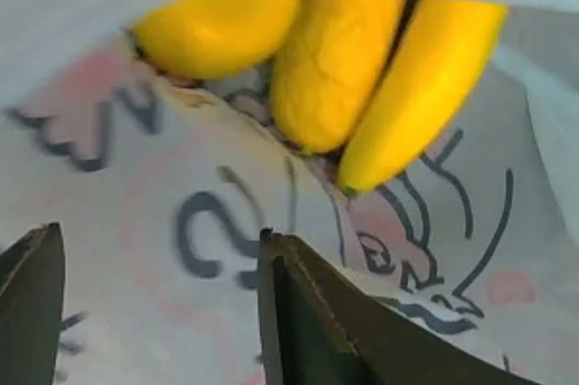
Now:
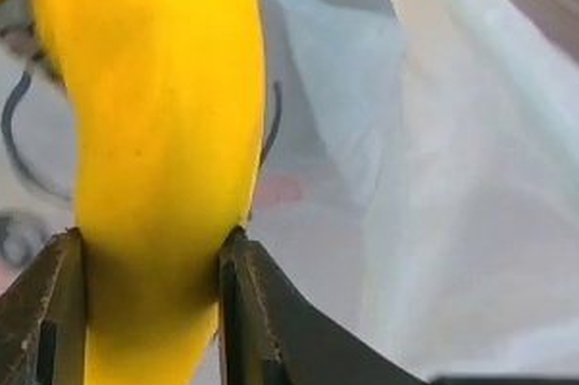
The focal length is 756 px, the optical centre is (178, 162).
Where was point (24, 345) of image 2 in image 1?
on the gripper
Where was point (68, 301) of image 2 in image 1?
on the gripper
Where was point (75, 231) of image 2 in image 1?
on the gripper
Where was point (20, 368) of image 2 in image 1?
on the gripper
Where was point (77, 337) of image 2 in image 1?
on the gripper
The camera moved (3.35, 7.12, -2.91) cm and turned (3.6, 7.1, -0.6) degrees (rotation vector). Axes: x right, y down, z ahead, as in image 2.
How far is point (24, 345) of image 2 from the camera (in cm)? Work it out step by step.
In image 1: it moves with the camera, so can't triangulate
Depth: about 8.9 cm
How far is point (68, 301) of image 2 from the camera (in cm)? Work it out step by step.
In image 1: it moves with the camera, so can't triangulate
Depth: about 10.5 cm
